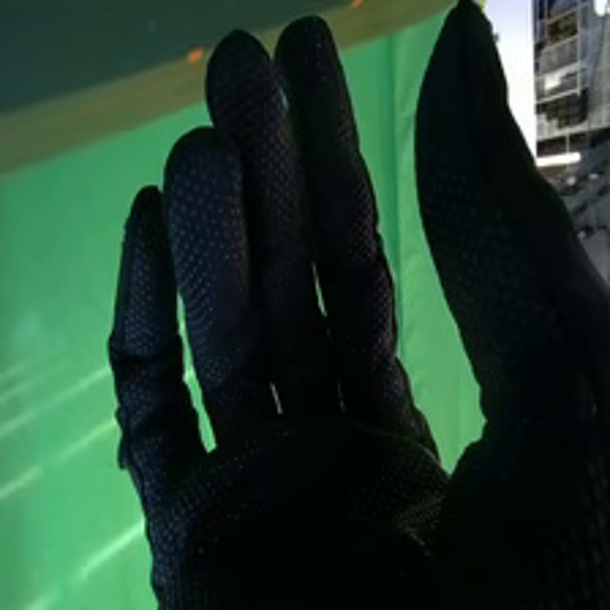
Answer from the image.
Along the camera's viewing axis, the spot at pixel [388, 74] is 85 centimetres out.
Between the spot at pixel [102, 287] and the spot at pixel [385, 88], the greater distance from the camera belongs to the spot at pixel [385, 88].
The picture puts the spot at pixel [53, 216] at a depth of 62 centimetres.
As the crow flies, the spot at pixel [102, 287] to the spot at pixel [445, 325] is 100 centimetres.
